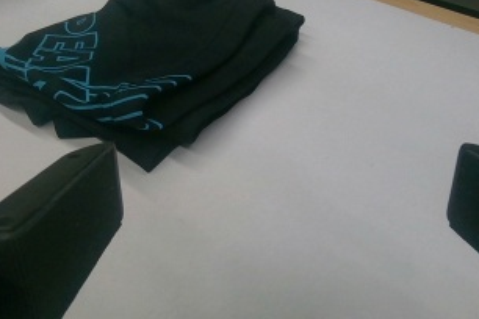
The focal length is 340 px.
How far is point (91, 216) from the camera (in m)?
0.07
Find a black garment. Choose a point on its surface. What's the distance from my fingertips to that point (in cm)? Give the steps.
Where the fingertips would meet: at (272, 150), depth: about 11.2 cm
Black garment: at (133, 72), depth: about 24.0 cm
Ahead = object depth - fingertip depth = 24.0 - 11.2 = 12.8 cm
Right of the fingertips: about -8.7 cm
Down from the fingertips: about -4.8 cm
Straight-line distance = sqrt(ahead^2 + right^2 + down^2) = sqrt(12.8^2 + (-8.7)^2 + (-4.8)^2) = 16.2 cm
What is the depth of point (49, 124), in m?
0.21
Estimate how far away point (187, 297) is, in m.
0.15
